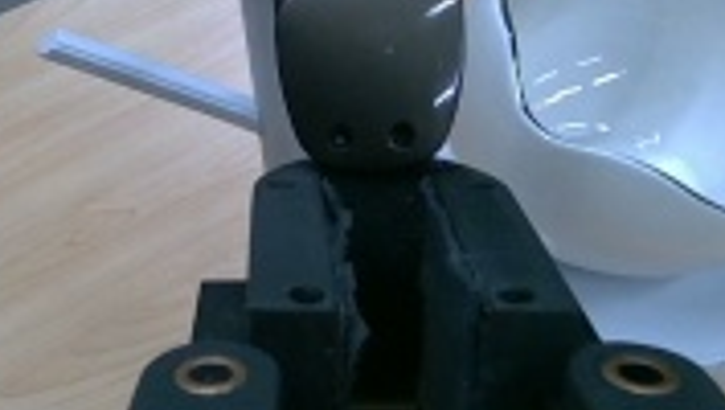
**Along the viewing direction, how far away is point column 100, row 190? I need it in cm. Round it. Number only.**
38

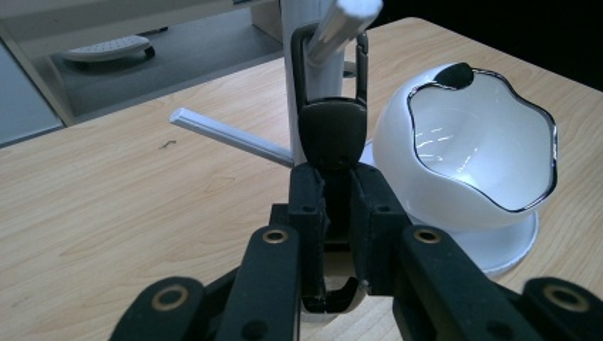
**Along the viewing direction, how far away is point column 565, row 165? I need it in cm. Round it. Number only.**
32

